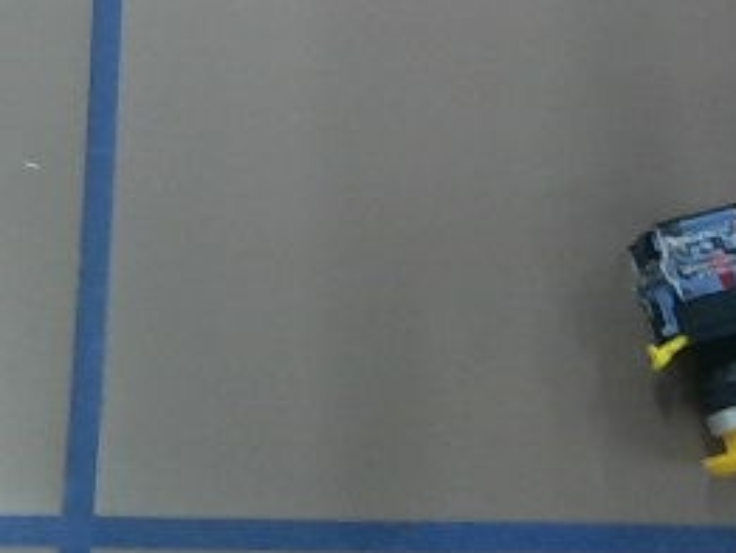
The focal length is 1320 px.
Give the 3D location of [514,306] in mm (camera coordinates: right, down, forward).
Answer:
(47, 9, 432)

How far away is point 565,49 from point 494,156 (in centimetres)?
4.5

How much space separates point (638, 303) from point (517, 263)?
4.1cm

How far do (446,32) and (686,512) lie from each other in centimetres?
17.2

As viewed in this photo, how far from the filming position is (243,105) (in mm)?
430

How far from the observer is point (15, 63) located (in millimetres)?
422

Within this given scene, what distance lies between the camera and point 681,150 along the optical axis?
1.467 ft

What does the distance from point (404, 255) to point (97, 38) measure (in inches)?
4.87

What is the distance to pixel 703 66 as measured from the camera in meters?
0.453

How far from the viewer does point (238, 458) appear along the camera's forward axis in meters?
0.412

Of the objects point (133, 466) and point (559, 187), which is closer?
point (133, 466)

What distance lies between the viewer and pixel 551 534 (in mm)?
422

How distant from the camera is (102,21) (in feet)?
1.405

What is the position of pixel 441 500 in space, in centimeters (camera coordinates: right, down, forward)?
(2.2, 7.0, 41.9)

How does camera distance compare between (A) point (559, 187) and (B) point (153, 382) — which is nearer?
(B) point (153, 382)

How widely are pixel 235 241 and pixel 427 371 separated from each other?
0.074 m

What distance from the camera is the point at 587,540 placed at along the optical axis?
1.388ft

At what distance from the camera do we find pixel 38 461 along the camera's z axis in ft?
1.327

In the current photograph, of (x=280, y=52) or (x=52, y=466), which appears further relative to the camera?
(x=280, y=52)

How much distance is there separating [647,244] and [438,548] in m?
0.115

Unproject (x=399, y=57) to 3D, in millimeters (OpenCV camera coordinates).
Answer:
(10, -73, 439)
